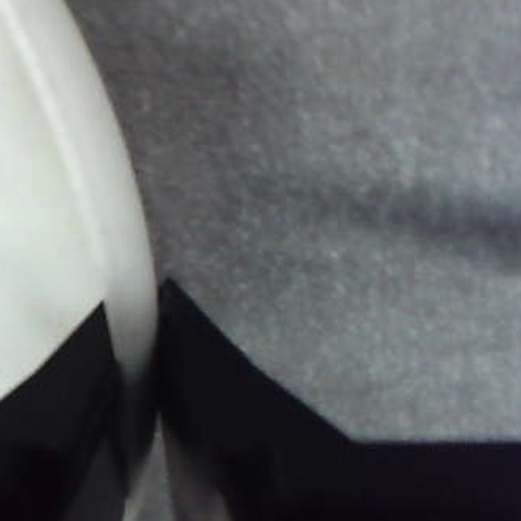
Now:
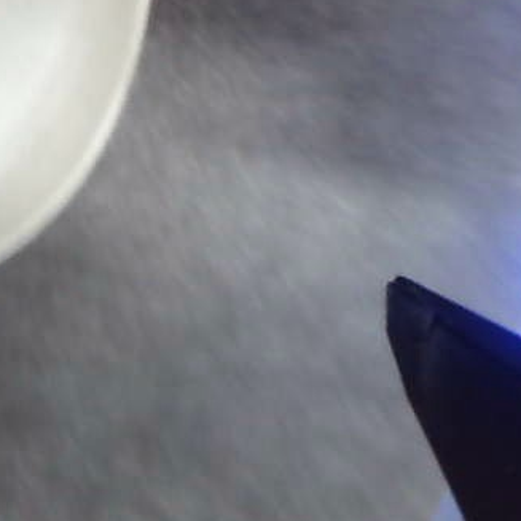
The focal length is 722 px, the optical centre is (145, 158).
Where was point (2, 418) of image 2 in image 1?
on the gripper
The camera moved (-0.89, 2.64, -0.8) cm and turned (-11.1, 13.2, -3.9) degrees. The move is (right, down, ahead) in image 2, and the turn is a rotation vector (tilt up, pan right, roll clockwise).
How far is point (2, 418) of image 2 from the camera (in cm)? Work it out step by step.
Same point in image 1: it moves with the camera, so can't triangulate
Estimated depth ~ 8.5 cm
